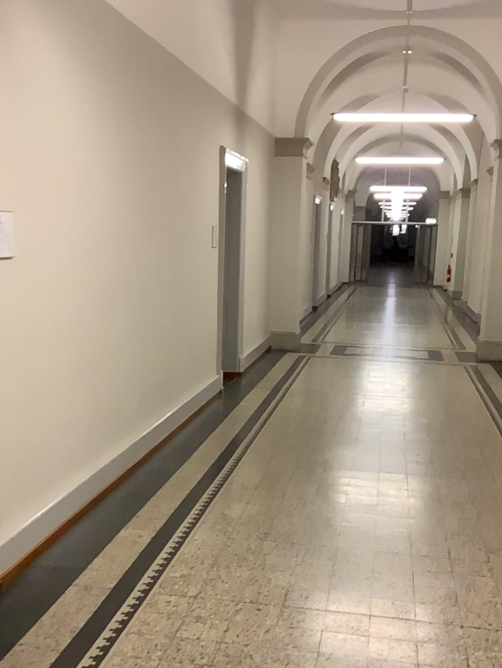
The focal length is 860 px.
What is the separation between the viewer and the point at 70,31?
4719mm

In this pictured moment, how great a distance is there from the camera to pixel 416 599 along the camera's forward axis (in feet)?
13.0

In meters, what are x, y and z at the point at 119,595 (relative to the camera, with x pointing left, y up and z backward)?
(0.60, -1.19, -3.89)

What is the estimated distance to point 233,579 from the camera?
4.14 m

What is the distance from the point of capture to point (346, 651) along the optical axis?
11.3 feet

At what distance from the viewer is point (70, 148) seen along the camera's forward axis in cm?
468

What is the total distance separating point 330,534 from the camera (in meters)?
4.78

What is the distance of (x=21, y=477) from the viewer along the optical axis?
430cm

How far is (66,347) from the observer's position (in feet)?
15.5

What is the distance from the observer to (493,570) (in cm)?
432
